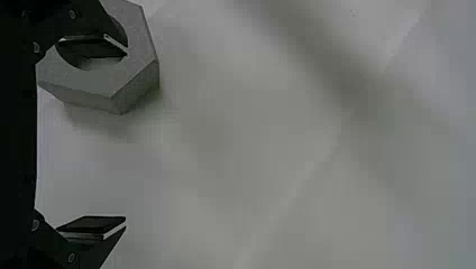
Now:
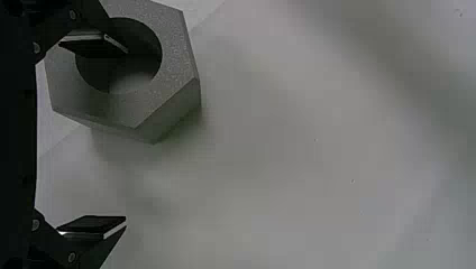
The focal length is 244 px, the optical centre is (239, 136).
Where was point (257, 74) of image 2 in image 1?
[204, 58]
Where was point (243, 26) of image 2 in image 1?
[190, 18]
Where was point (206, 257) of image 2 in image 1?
[170, 201]
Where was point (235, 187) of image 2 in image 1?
[190, 147]
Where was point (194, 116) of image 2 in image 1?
[154, 91]
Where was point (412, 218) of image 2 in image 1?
[322, 163]
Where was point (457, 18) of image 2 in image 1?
[351, 18]
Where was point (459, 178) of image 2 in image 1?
[353, 134]
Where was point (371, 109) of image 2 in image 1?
[292, 85]
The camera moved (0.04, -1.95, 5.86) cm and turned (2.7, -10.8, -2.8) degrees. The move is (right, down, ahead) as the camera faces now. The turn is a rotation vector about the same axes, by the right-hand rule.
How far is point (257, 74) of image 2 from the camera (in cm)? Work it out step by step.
In image 1: (204, 58)
Lens distortion: small
Corrected for the turn = (204, 58) rotated by (-2.7, 10.8, 2.8) degrees = (254, 71)
Shift in x = 254 - 257 = -3 px, too small to triangulate
Estimated depth ~ 21.1 cm
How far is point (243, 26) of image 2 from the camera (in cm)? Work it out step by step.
In image 1: (190, 18)
Lens distortion: small
Corrected for the turn = (190, 18) rotated by (-2.7, 10.8, 2.8) degrees = (242, 33)
Shift in y = 33 - 26 = 7 px, too small to triangulate
Estimated depth ~ 21.6 cm
